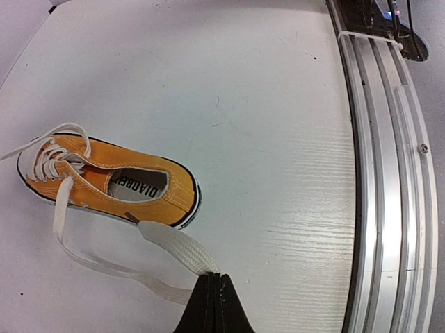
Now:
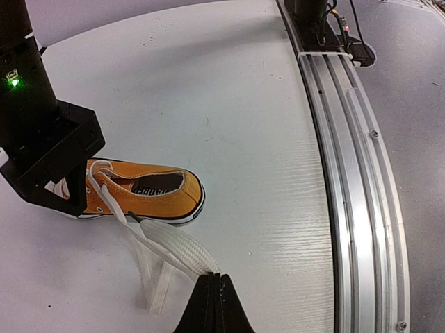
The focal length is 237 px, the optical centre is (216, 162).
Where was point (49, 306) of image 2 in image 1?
[22, 294]
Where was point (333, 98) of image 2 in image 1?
[378, 94]
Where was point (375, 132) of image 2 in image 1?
[425, 147]
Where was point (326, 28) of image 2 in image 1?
[374, 8]
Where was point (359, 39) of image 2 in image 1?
[409, 28]
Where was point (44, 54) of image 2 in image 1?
[53, 12]
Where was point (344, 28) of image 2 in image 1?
[395, 12]
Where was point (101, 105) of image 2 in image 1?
[98, 70]
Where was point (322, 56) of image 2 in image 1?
[368, 40]
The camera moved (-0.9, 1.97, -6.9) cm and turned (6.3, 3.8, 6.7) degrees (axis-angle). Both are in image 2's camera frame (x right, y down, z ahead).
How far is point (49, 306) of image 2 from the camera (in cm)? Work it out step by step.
Match in image 1: (22, 294)
Lens distortion: too large to triangulate
Depth by eye ≈ 23.8 cm
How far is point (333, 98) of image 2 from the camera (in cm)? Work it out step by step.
Match in image 1: (378, 94)
Lens distortion: too large to triangulate
Depth by eye ≈ 30.6 cm
